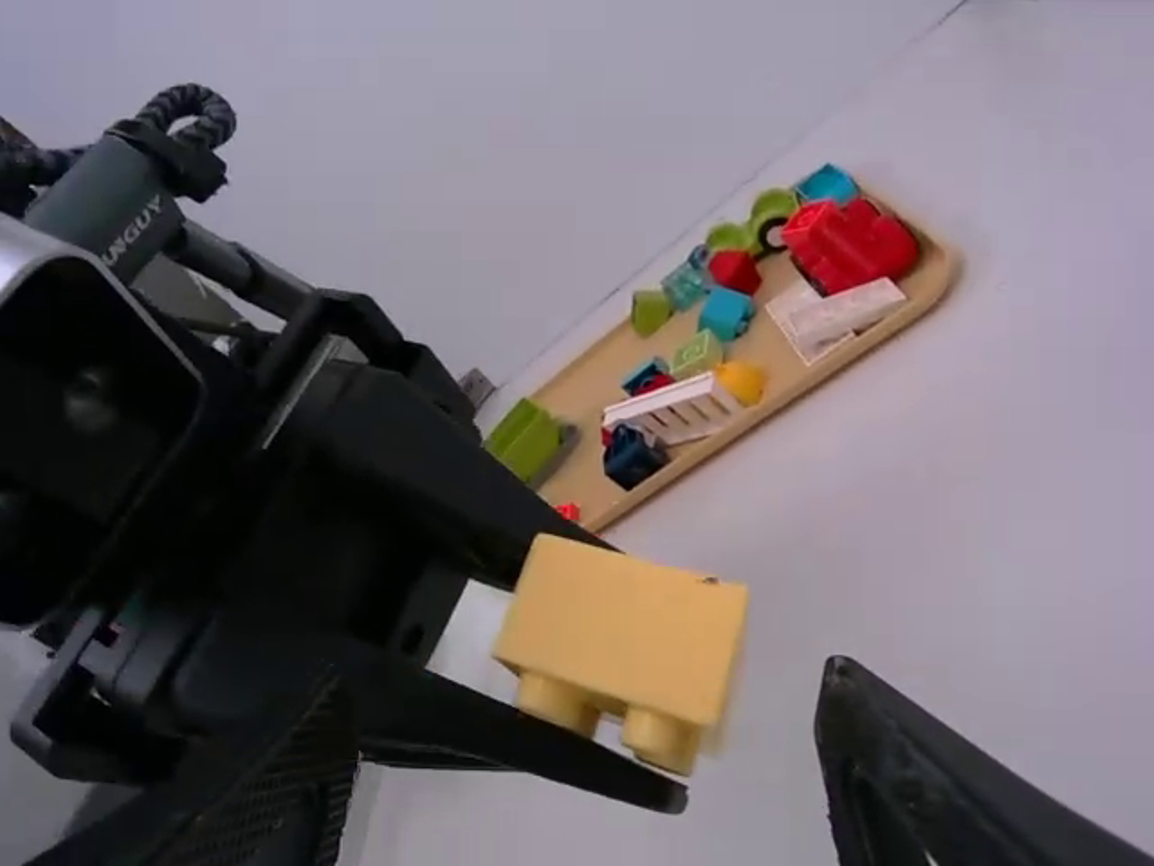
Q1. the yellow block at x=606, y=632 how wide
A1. Around 0.031 meters

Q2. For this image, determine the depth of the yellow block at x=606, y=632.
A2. Around 0.096 meters

